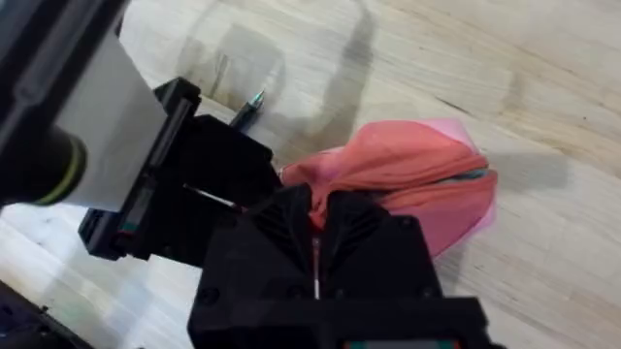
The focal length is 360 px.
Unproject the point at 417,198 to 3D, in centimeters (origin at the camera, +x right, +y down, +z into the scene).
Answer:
(6.0, 1.7, 20.7)

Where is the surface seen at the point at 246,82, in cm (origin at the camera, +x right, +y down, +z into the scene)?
(-6.6, -8.4, 34.4)

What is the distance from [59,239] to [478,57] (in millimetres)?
459

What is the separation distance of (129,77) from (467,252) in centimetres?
28.0

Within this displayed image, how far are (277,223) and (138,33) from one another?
32.2 centimetres

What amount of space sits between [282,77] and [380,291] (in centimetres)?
26.0

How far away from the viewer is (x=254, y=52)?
34.3 cm

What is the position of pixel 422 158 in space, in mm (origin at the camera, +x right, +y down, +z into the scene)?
(65, -7, 214)

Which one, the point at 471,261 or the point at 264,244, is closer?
the point at 264,244

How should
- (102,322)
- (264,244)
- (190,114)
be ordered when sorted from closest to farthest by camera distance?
(264,244) < (190,114) < (102,322)

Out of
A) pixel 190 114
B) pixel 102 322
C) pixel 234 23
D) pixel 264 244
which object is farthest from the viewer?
pixel 102 322

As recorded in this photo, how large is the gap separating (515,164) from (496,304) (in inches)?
4.64

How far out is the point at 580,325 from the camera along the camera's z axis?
28.1 centimetres

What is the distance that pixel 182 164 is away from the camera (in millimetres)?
200

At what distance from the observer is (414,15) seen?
12.32 inches

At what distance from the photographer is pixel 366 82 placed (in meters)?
0.320

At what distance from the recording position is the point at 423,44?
1.020ft

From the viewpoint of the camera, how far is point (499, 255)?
0.294 metres

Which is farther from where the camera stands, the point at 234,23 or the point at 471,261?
the point at 234,23

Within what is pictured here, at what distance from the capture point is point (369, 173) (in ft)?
0.699

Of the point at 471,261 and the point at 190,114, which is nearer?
the point at 190,114

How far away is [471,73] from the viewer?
302 millimetres

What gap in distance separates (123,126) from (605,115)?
0.338 meters
